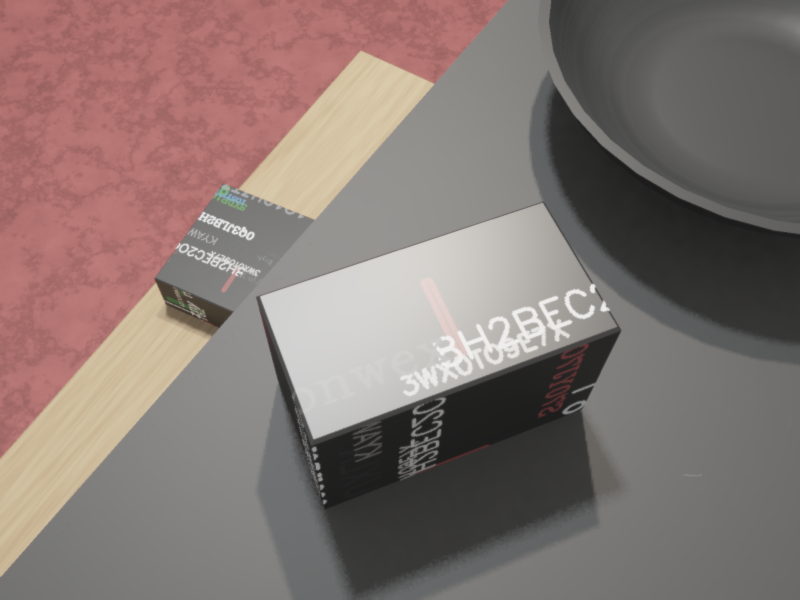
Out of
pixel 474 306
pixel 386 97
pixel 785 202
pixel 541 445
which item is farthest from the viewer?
pixel 386 97

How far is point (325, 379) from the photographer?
0.548 ft

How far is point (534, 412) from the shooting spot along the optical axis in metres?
0.197

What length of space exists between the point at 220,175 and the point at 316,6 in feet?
1.719

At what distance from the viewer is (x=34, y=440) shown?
566 mm

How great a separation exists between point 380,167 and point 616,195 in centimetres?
6.7

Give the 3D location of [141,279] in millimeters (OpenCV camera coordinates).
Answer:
(-485, -38, 1614)

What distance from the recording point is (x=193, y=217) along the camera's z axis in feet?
5.535

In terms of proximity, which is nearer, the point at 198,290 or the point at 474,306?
the point at 474,306

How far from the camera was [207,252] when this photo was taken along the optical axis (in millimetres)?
598

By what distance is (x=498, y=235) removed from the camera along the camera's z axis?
0.605 ft

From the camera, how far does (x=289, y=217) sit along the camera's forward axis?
61.4cm

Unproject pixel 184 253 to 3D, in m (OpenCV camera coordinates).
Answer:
(-0.149, -0.032, 0.597)

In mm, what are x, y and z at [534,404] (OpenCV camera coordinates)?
(30, 23, 192)

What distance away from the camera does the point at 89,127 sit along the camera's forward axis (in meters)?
1.799

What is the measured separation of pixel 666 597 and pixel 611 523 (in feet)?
0.063

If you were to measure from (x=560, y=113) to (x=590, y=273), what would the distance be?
0.186 feet

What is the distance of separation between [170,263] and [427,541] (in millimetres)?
439

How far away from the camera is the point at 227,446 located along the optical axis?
204 millimetres

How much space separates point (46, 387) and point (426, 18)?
1.150 meters

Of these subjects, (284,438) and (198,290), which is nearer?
(284,438)

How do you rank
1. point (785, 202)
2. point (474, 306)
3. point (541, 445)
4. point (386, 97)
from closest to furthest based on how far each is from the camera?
point (474, 306) < point (541, 445) < point (785, 202) < point (386, 97)

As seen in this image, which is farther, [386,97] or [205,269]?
[386,97]
